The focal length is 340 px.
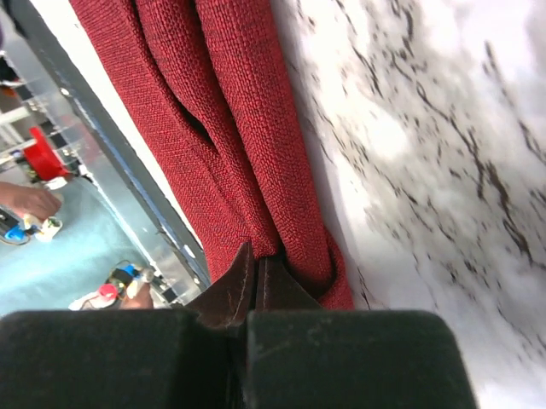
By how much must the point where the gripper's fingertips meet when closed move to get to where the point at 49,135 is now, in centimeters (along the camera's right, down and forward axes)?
(-47.9, -17.0, 56.1)

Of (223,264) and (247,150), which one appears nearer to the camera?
(247,150)

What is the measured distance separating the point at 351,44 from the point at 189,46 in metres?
0.04

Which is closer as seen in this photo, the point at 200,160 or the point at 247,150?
the point at 247,150

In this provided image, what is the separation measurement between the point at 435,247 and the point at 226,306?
0.170 ft

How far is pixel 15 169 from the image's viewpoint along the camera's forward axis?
0.92 m

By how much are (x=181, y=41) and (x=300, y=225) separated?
60 millimetres

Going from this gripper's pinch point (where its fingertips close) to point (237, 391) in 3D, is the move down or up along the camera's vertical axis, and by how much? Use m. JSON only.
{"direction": "down", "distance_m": 0.018}

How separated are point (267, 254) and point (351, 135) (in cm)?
5.6

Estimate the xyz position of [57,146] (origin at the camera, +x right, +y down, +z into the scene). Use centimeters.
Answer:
(-46.7, -12.9, 71.0)

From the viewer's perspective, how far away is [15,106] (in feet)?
5.52

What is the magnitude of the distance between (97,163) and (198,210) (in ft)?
1.45

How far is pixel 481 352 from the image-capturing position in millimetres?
88

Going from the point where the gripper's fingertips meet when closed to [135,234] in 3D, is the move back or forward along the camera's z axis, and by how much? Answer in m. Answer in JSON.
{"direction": "forward", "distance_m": 0.570}

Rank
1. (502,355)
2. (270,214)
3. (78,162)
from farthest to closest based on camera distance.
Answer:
(78,162), (270,214), (502,355)

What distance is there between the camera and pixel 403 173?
7.4 centimetres

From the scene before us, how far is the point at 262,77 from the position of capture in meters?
0.08

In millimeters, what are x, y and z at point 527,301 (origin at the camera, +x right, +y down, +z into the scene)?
(52, 20, 68)

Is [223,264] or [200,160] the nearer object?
[200,160]

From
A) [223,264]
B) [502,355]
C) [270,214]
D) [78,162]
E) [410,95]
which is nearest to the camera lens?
[410,95]

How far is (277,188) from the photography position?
0.310 feet

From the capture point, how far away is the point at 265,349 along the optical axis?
3.2 centimetres

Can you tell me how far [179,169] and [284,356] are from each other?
11.1cm

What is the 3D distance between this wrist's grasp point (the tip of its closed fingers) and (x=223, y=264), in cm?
2.3

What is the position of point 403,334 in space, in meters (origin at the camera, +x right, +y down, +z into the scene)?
(0.012, 0.012, 0.032)

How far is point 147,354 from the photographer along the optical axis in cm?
3.1

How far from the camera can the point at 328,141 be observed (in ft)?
0.28
